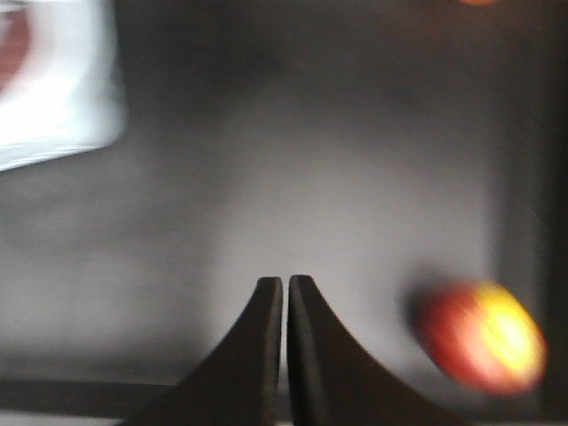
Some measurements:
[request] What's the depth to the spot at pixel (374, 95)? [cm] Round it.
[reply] 40 cm
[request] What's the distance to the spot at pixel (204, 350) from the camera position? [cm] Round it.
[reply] 36 cm
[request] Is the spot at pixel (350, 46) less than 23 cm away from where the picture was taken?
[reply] No
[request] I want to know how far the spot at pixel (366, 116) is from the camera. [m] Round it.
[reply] 0.40 m
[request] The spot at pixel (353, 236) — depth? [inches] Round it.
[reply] 15 in
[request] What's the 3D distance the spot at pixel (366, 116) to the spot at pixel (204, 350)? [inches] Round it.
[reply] 10 in
